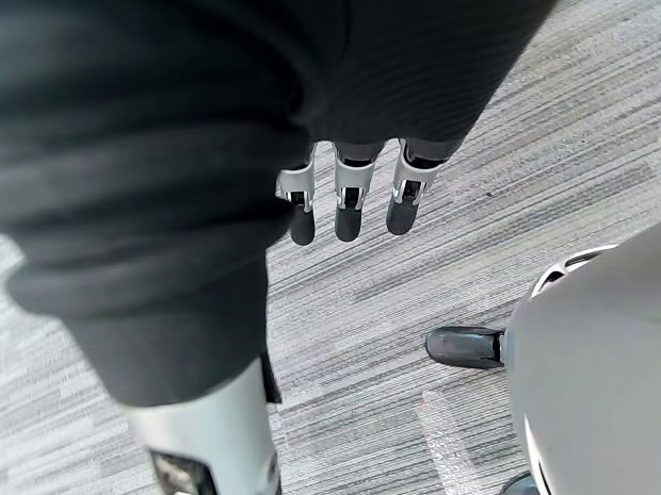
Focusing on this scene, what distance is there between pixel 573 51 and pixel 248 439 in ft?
2.59

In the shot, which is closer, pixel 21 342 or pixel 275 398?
pixel 275 398

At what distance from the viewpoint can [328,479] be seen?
574 mm

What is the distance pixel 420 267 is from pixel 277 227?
1.849ft

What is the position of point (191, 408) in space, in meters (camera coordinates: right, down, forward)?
(-0.027, 0.031, 0.061)

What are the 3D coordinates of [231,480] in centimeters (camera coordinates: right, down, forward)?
(-2.2, 5.3, 7.0)

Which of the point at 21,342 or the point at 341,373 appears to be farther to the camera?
the point at 21,342

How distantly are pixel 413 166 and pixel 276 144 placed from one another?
9.5 cm

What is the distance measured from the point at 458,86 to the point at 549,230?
0.58 meters

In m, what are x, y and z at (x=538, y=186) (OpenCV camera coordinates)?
(0.356, -0.103, 0.560)

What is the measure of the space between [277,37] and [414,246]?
1.922ft

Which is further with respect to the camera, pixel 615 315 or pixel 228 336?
pixel 615 315

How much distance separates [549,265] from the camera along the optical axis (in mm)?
533

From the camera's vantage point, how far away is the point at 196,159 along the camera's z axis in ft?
0.15

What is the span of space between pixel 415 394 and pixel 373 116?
580 mm

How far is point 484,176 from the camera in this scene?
59.1cm

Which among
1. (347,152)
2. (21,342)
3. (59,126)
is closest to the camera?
(59,126)

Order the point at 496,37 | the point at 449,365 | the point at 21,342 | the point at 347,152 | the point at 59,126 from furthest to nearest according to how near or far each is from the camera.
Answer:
1. the point at 21,342
2. the point at 449,365
3. the point at 347,152
4. the point at 496,37
5. the point at 59,126

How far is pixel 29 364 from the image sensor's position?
0.89m

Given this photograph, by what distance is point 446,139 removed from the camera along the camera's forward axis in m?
0.11

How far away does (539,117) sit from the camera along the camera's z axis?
58.2cm

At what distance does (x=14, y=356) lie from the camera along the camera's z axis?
3.001 feet

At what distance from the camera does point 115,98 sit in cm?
3.9
